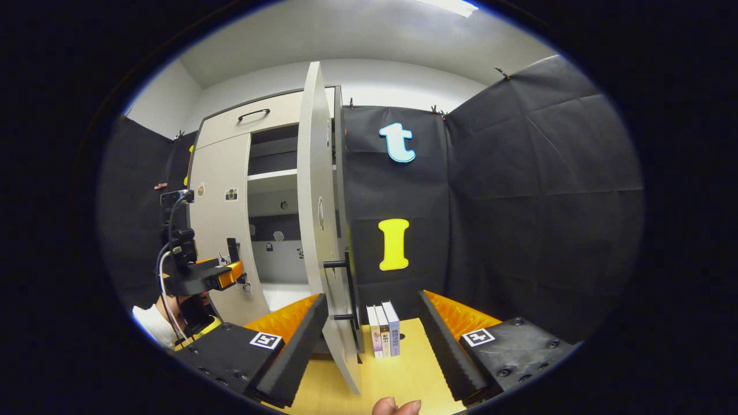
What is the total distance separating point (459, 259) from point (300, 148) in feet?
3.584

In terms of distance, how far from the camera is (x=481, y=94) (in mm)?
702

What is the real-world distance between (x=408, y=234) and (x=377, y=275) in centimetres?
31.9

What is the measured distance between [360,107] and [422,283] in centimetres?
132.7

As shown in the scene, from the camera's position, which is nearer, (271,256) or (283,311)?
(283,311)

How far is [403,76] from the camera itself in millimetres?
1186

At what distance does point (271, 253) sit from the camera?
72.7 centimetres

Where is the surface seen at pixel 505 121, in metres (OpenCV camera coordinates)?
(0.641, -0.486, 0.596)

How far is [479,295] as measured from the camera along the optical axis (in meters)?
0.799

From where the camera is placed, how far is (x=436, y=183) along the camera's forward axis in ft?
3.520

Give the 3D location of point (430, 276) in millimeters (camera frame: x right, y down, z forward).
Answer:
(383, 460, 1059)

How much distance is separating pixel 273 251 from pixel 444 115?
1456 millimetres

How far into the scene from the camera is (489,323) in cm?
7.4

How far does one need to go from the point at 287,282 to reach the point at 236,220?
454 millimetres

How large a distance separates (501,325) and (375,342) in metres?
0.661

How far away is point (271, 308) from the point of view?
0.438 metres

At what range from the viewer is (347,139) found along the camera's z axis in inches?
37.64

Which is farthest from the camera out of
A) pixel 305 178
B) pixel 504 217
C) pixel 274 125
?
pixel 504 217

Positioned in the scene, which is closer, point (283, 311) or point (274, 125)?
point (283, 311)

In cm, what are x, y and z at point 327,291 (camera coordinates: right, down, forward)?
(-5.6, 11.9, 21.9)

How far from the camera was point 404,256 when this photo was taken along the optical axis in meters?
1.024

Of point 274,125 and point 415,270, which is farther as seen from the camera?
point 415,270

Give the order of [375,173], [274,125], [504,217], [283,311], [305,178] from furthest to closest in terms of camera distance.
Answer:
[375,173]
[504,217]
[274,125]
[305,178]
[283,311]
